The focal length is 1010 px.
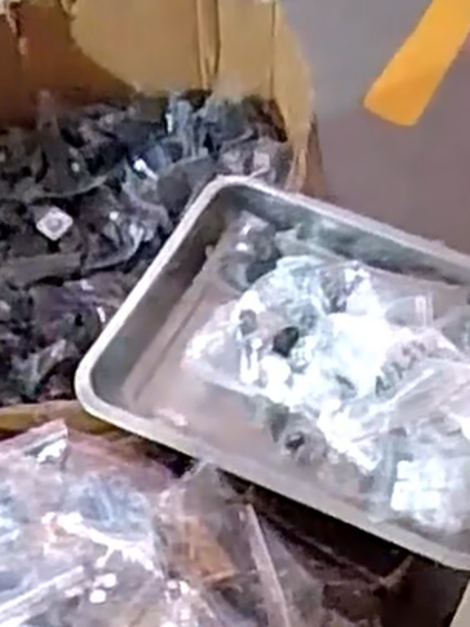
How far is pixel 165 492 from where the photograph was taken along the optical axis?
0.799 m

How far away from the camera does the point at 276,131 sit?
129.8cm

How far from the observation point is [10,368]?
1171mm

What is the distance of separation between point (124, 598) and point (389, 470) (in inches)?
9.71

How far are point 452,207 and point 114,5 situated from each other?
76.3 cm

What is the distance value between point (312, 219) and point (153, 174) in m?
0.381

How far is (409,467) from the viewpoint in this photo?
31.74 inches

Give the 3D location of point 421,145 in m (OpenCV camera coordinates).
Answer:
(0.340, -0.304, 1.848)

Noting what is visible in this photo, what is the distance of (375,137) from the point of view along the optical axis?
73.77 inches

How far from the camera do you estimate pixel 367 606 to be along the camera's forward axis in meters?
0.826

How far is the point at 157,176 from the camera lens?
132.6cm

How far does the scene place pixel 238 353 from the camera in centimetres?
92.8

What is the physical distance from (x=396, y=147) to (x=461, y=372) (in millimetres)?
1093

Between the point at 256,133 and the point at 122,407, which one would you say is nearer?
the point at 122,407

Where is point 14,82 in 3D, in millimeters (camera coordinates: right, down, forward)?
(-271, -285, 1323)

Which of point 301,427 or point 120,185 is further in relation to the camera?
point 120,185

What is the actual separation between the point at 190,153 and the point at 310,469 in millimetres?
593

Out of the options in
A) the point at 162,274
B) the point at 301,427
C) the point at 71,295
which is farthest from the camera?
the point at 71,295

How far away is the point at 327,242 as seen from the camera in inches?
39.66

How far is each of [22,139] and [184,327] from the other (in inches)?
20.61

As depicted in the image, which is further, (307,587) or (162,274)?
(162,274)

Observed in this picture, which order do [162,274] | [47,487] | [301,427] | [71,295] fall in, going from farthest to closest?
[71,295] → [162,274] → [301,427] → [47,487]

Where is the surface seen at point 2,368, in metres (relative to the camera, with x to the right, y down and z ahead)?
(-0.259, 0.064, 1.171)
